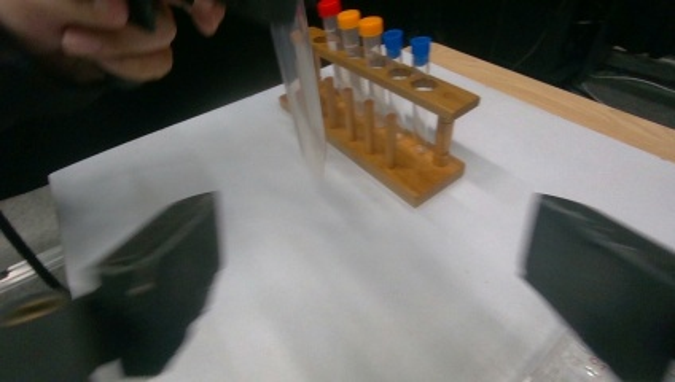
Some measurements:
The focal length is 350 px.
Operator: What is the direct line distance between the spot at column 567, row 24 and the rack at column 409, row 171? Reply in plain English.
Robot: Just about 54.2in.
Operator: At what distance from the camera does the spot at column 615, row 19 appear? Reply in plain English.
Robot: About 50.1in from the camera.
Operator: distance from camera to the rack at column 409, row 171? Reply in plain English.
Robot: The rack at column 409, row 171 sits about 12.8in away.
